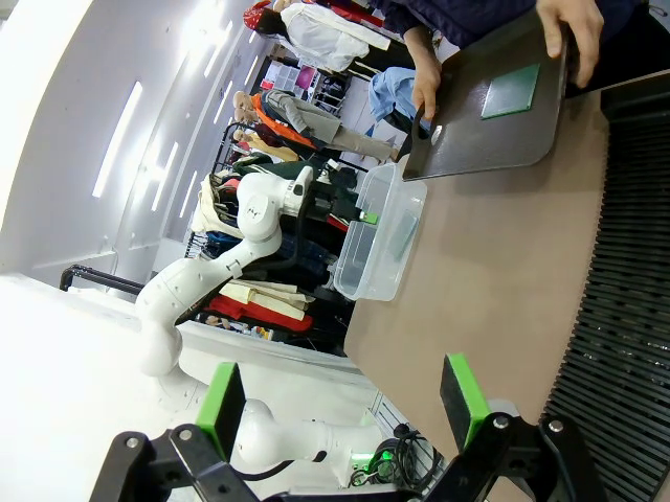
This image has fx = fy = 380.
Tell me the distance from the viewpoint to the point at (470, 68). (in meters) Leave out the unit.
0.60
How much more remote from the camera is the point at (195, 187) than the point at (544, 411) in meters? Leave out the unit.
6.41
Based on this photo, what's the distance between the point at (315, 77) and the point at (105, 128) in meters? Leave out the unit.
4.90
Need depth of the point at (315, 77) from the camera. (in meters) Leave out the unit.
6.58
